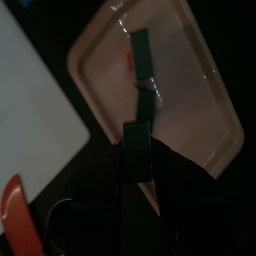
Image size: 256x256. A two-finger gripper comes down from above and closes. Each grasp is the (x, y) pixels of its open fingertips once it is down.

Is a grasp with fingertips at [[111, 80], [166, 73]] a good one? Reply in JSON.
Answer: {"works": true}

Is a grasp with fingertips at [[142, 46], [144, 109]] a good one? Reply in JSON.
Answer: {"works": false, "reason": "finger_hits_object"}

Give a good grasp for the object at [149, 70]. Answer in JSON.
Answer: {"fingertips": [[119, 64], [155, 54]]}

